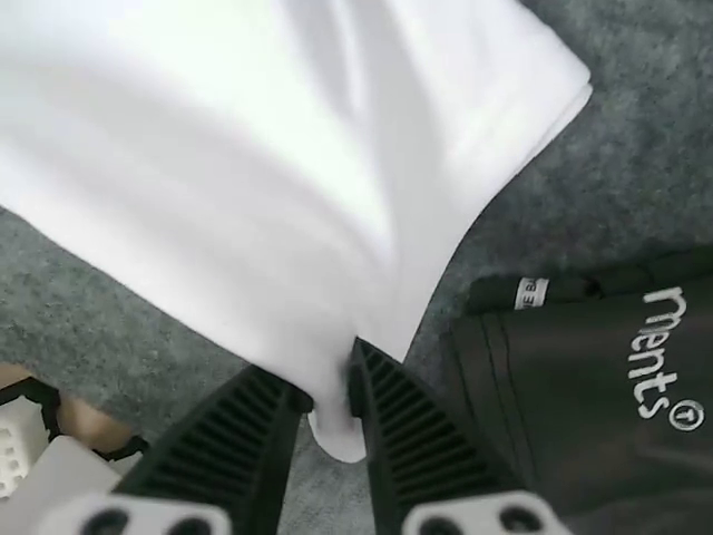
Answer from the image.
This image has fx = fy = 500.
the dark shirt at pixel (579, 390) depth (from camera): 7.6in
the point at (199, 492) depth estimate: 3.2in
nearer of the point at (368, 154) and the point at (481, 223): The point at (368, 154)
